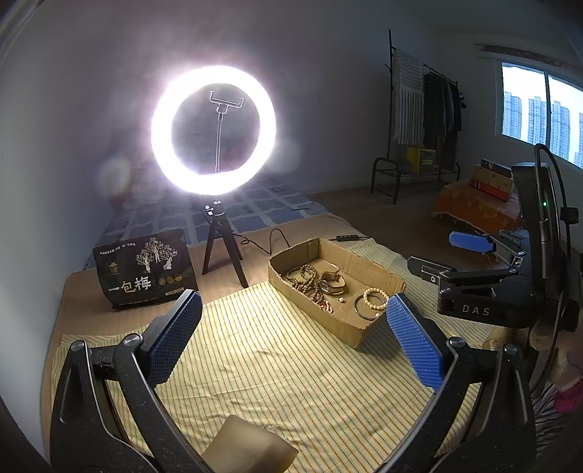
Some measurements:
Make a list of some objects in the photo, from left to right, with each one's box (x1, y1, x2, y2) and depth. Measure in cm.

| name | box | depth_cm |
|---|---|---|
| striped towel | [51, 240, 491, 473] | 33.3 |
| black snack bag | [93, 228, 198, 309] | 42.4 |
| ring light | [151, 66, 276, 196] | 43.3 |
| cardboard box | [268, 238, 406, 348] | 49.6 |
| beaded bracelet | [284, 264, 325, 305] | 48.2 |
| metal clothes rack | [370, 29, 461, 204] | 235.3 |
| striped towel | [392, 49, 424, 147] | 151.7 |
| dark hanging clothes | [423, 73, 446, 155] | 173.9 |
| dark hanging clothes | [436, 129, 458, 170] | 203.0 |
| dark hanging clothes | [440, 77, 455, 132] | 167.7 |
| dark hanging clothes | [449, 82, 462, 131] | 165.7 |

